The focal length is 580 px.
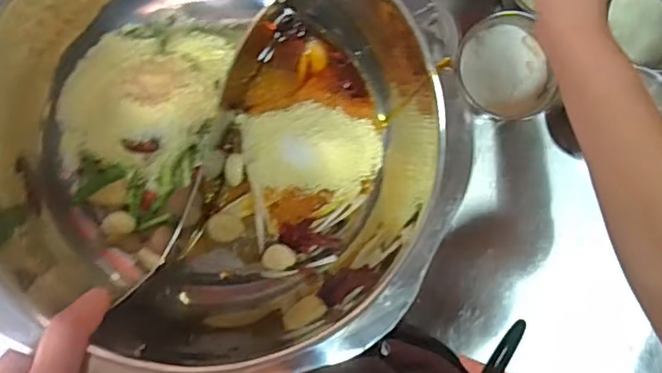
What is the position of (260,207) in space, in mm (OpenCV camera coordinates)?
(-57, 16, 497)

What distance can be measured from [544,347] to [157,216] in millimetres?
546

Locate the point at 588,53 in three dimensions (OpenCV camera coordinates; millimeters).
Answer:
(200, -103, 429)

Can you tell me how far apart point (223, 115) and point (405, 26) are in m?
0.170

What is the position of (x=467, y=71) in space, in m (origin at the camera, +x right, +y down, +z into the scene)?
(0.163, -0.137, 0.675)

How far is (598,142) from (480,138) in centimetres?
26.1

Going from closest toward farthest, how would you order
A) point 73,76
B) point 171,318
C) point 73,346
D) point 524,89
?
point 73,346
point 73,76
point 171,318
point 524,89

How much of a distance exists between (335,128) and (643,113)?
0.809 ft

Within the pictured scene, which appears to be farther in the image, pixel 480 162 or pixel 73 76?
pixel 480 162

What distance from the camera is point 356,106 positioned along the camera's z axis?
0.514 m

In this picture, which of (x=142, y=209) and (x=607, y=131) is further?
(x=142, y=209)

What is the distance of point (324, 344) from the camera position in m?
0.415

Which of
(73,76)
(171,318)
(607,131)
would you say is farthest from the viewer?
(171,318)

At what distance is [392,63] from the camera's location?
0.467 m

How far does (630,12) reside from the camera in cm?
67.2

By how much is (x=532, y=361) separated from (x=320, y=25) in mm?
530

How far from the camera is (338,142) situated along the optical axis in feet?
1.654

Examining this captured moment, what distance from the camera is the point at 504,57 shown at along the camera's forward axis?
0.660 m

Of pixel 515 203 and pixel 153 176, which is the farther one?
pixel 515 203

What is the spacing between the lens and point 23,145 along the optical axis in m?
0.443

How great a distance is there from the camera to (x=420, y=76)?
44.9cm

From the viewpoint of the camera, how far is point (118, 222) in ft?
1.599

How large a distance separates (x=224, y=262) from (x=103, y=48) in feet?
0.653
